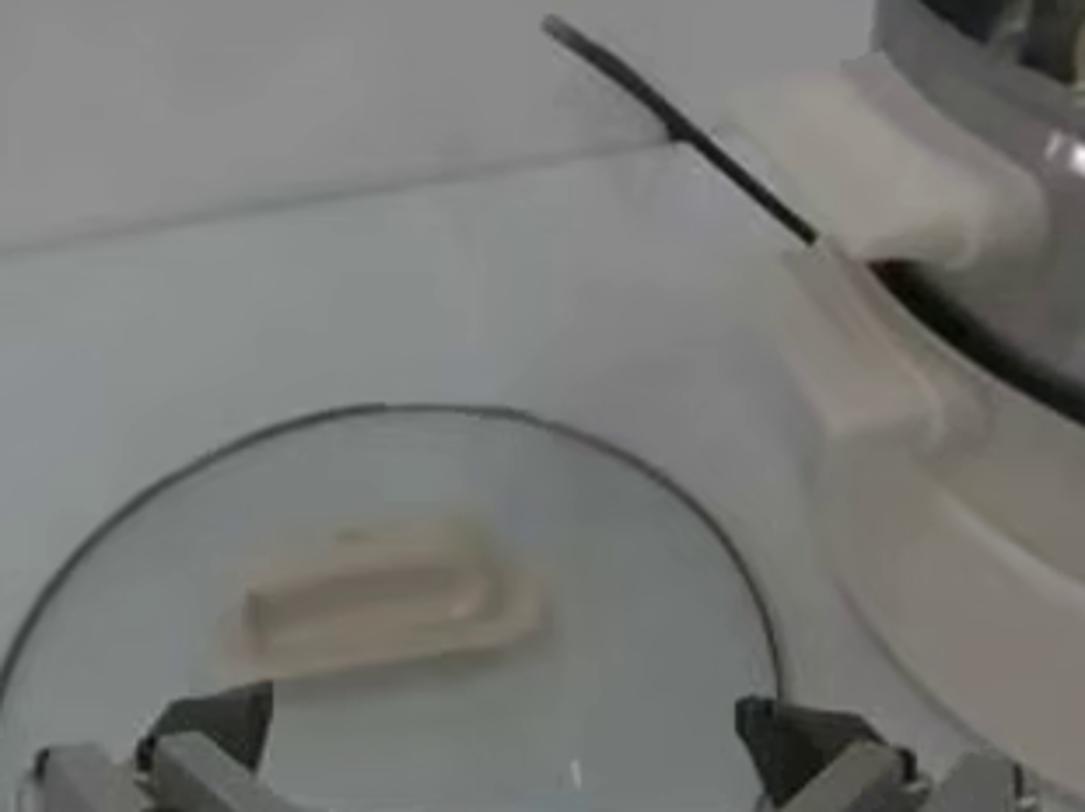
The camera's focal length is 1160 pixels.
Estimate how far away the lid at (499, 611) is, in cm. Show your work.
Actual size ≈ 27.8 cm
Edges: (29, 625), (763, 604)
Size in pixels = sqrt((763 - 29)^2 + (625 - 604)^2) = 734 px
Distance = focal length * actual size / size in pixels = 1160 * 27.8 / 734 = 43.9 cm
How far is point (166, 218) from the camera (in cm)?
64.4
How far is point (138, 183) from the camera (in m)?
0.628
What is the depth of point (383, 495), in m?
0.477
